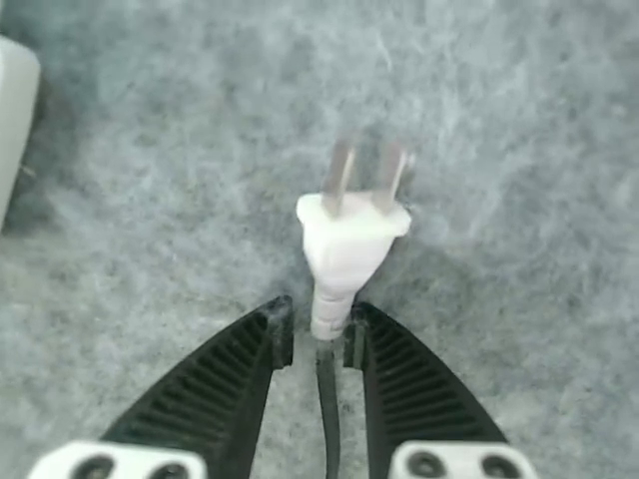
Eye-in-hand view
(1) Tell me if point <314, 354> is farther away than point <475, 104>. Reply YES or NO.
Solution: YES
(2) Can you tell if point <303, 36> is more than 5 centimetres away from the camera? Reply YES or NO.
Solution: YES
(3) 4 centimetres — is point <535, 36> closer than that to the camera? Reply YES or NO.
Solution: NO
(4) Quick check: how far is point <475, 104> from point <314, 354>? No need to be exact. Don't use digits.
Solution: Eight centimetres
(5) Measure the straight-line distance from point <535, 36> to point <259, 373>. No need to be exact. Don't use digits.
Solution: Nine centimetres
